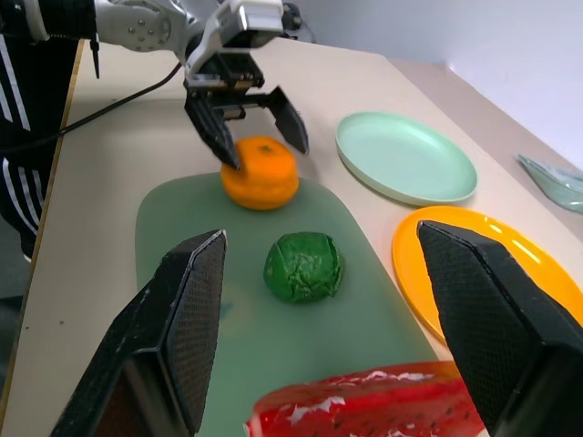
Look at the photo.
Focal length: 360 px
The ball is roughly 6.0 cm across.
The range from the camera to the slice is 17.3 cm.
